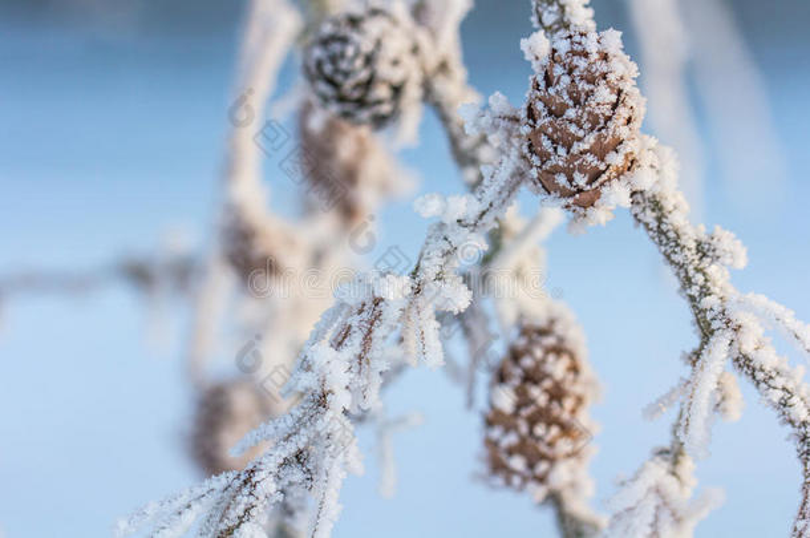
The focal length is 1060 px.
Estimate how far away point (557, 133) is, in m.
0.14
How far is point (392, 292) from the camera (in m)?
0.13
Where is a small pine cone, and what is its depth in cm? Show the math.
Pixel: (539, 412)
Opposite edges: (535, 498), (549, 322)
Size in pixels = sqrt((549 - 535)^2 + (498 - 322)^2) = 177 px
Actual size ≈ 3.1 cm
Depth = focal length * actual size / size in pixels = 1060 * 3.1 / 177 = 18.6 cm
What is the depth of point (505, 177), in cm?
14.1
